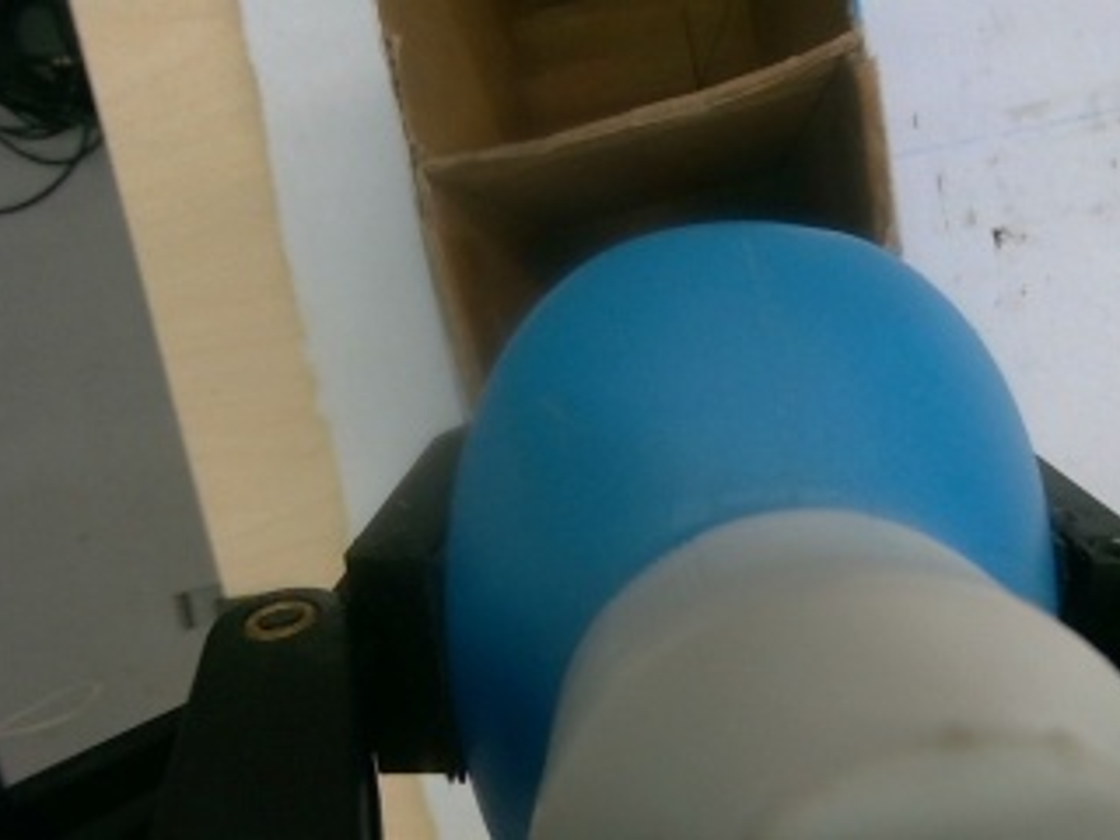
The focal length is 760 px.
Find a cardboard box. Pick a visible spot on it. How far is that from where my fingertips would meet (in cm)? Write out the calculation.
Where the fingertips would meet: at (709, 471), depth ~ 11.4 cm
Cardboard box: at (754, 110), depth ~ 17.0 cm
Ahead = object depth - fingertip depth = 17.0 - 11.4 = 5.6 cm
Right of the fingertips ~ 1.5 cm
Down from the fingertips ~ -7.7 cm
Straight-line distance = sqrt(ahead**2 + right**2 + down**2) = sqrt(5.6**2 + 1.5**2 + (-7.7)**2) = 9.6 cm
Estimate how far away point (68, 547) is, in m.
1.173
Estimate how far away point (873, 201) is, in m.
0.159
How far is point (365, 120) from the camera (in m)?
0.343
